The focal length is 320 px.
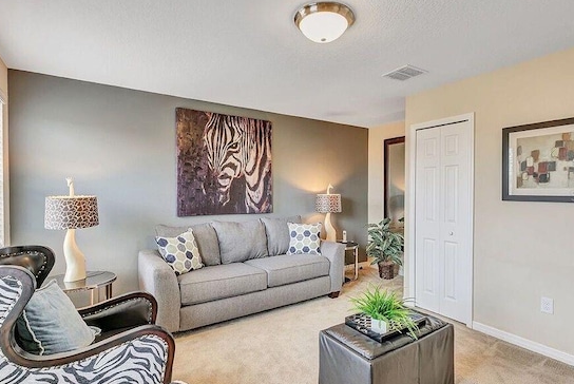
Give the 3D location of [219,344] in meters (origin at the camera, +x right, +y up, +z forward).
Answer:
(-0.57, -1.30, 2.76)

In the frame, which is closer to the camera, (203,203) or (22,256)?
(22,256)

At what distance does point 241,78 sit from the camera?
3086 mm

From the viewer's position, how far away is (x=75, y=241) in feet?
9.69

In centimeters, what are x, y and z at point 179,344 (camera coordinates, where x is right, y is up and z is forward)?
(-92, -131, 278)

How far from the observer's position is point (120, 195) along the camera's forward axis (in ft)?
11.3

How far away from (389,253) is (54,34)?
14.6 feet

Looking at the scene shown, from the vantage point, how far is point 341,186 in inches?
206

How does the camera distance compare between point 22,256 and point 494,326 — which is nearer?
point 22,256

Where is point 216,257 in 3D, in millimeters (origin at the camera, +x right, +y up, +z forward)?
(-785, -742, 3637)

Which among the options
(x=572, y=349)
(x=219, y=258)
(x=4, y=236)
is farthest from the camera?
(x=219, y=258)

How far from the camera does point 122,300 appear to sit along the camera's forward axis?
208cm

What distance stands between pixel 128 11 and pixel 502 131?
3.00 metres

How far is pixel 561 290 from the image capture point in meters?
2.42

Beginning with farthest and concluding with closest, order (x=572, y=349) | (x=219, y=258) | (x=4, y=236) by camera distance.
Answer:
1. (x=219, y=258)
2. (x=4, y=236)
3. (x=572, y=349)

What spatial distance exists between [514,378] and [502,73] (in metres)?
2.42

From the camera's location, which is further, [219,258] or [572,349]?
[219,258]

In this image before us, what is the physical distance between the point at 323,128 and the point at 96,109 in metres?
3.01

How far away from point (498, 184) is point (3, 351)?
342 centimetres

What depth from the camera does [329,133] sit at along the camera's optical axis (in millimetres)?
5079

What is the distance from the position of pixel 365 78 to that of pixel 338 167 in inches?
88.3

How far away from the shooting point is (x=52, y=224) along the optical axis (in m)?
2.54

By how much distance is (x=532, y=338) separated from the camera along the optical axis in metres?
2.58
